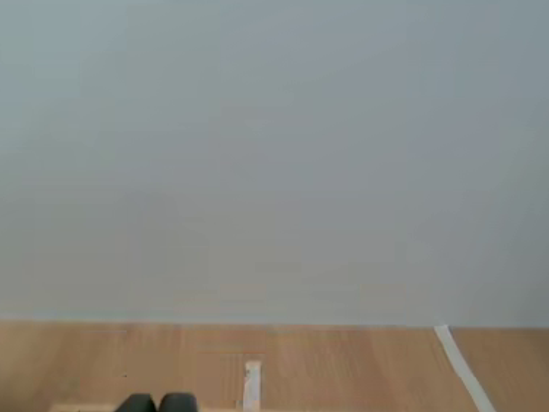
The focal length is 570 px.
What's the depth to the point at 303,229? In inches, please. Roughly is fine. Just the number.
19
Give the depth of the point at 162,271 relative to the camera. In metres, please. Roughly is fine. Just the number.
0.48
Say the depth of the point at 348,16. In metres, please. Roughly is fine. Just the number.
0.42
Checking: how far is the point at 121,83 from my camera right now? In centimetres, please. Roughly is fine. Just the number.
43
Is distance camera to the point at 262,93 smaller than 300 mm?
no
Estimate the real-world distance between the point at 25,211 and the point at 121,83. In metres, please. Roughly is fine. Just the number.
0.14
